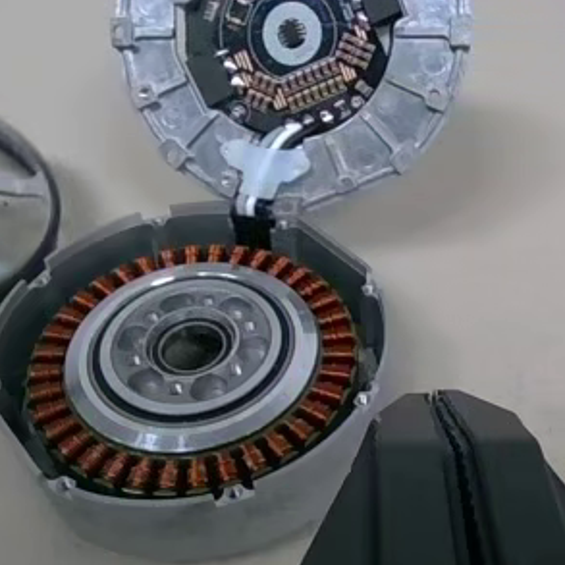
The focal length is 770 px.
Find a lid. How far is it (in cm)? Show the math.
Location: (294, 20)
Opposite edges: (112, 42), (469, 42)
Span in the image = 469 - 112 = 357 px
Real span ≈ 9.2 cm
Depth = focal length · real span / span in the image = 770 · 9.2 / 357 = 19.8 cm
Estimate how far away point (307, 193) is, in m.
0.204
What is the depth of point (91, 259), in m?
0.199
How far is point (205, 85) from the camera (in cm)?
20.3
